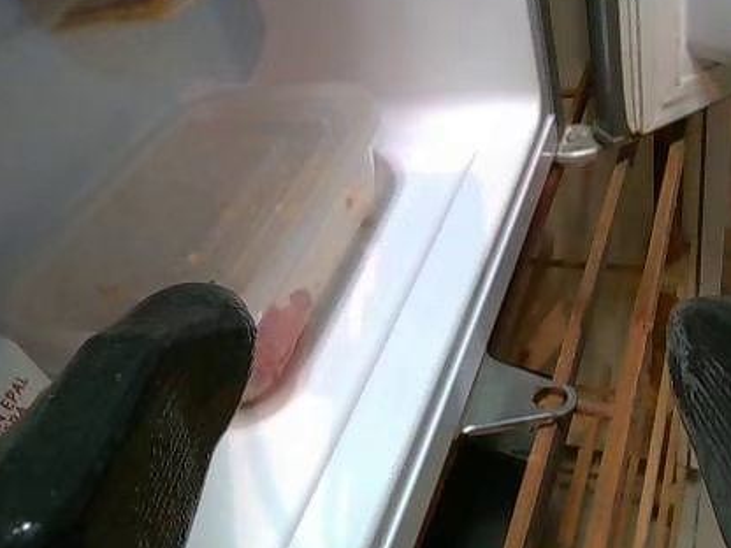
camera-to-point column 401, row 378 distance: 0.301 m
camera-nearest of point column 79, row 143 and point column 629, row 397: point column 629, row 397
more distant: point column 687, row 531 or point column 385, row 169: point column 687, row 531
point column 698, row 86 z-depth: 0.380 m
